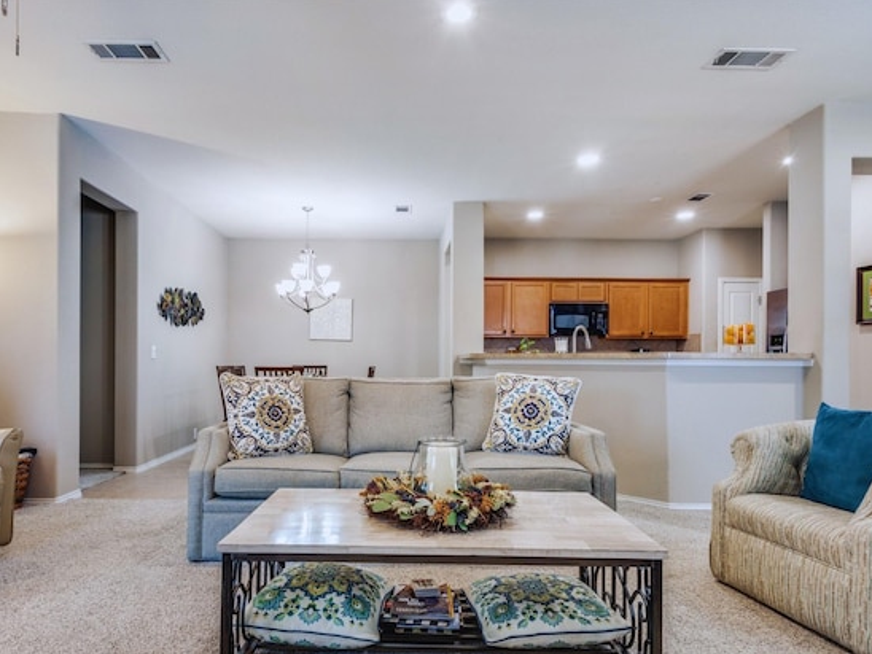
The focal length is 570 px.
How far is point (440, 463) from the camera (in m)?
1.973
